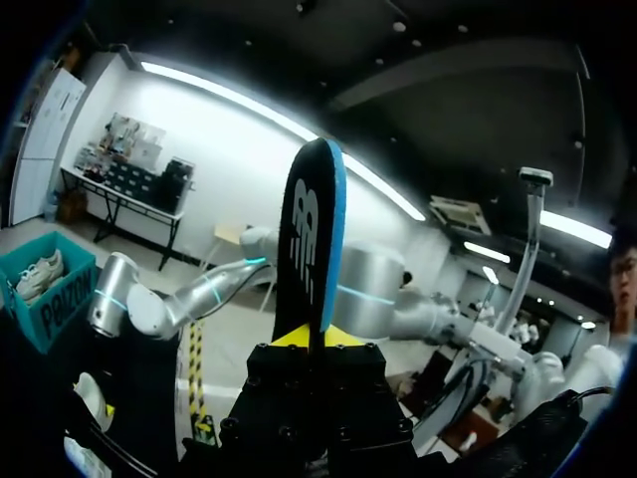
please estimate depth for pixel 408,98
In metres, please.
2.01
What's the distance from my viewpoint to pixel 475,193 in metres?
2.83
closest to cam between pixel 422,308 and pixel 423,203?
pixel 422,308
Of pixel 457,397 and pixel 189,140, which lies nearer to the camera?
pixel 457,397
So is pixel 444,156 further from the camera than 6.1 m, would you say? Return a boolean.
false
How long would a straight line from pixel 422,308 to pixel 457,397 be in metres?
0.34
